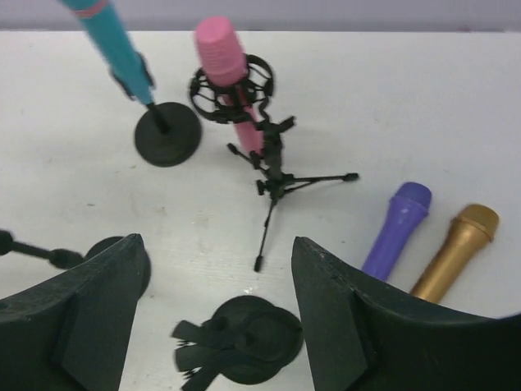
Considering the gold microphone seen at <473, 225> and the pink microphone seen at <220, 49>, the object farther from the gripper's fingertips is the gold microphone.
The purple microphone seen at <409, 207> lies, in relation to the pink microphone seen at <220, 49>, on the right side of it in the image.
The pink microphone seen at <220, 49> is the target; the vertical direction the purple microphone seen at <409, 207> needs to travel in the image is up.
